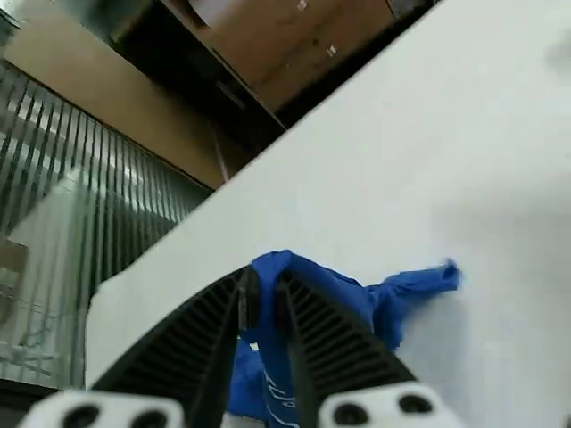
- distance from camera to pixel (202,261): 56.4 centimetres
- lens-to-pixel (303,48) distance: 159.1 centimetres
- pixel (202,261) ↔ pixel (558,77) distance: 46.0 centimetres
- pixel (303,48) to pixel (127,255) straight line: 103.5 centimetres
- pixel (524,148) camera distance: 36.7 centimetres
- pixel (224,311) z-depth: 10.6 centimetres
- camera distance difference pixel (127,255) vs pixel (558,77): 74.3 centimetres
